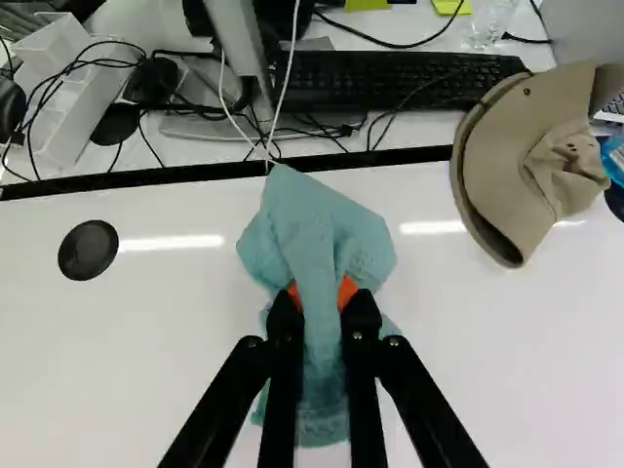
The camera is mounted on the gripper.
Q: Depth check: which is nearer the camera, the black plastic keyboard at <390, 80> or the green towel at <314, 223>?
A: the green towel
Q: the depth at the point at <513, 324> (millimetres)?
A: 300mm
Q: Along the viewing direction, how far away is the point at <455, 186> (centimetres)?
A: 35.4cm
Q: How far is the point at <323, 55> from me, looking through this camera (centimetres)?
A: 38.6cm
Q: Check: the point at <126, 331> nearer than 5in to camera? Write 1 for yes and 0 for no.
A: 0
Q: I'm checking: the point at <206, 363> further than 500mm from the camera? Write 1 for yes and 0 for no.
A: 0
